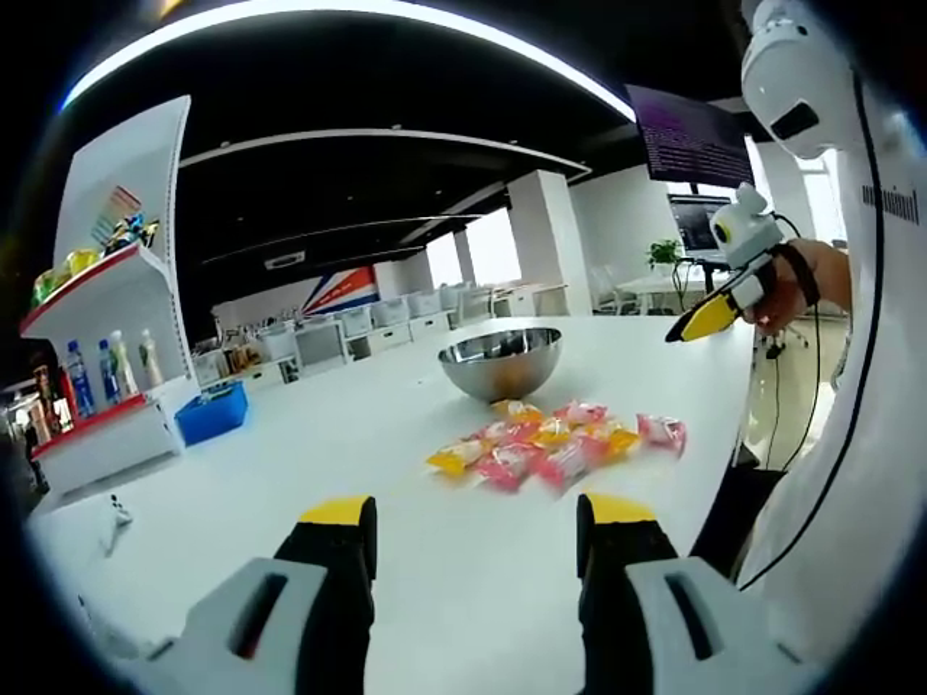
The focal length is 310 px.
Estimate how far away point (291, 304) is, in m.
5.747
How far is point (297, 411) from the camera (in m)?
0.640
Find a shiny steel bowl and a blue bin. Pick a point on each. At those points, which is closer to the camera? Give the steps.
Shiny steel bowl: pixel (500, 365), depth ≈ 39.6 cm
Blue bin: pixel (217, 411), depth ≈ 54.8 cm
Compare the depths: 39.6 < 54.8
Answer: shiny steel bowl
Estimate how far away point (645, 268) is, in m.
4.188
